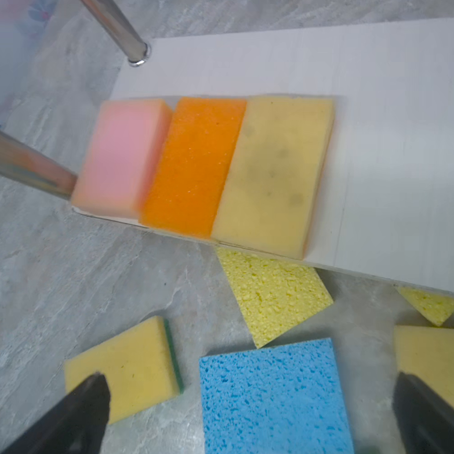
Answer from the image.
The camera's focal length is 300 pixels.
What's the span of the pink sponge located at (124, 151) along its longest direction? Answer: 0.103 m
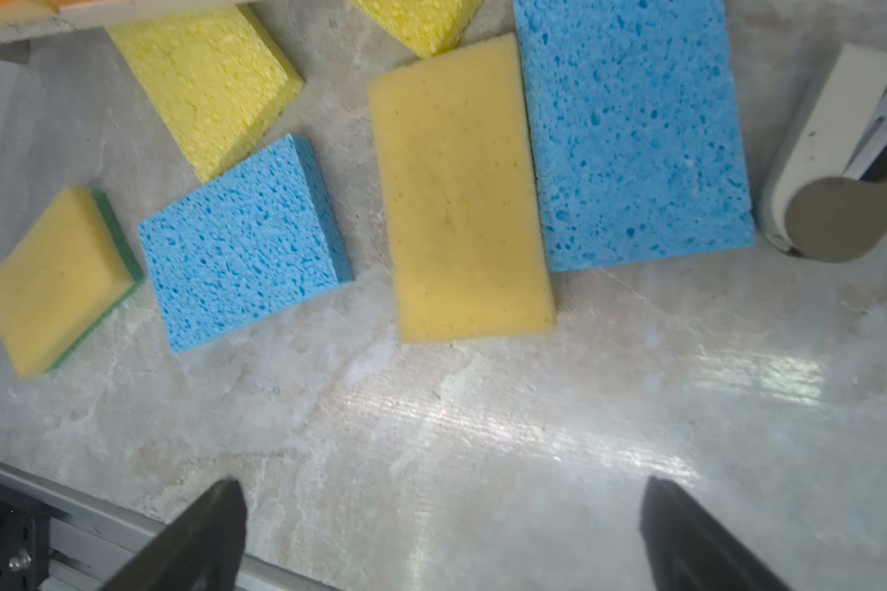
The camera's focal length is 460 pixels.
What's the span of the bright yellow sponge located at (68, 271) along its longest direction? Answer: 0.112 m
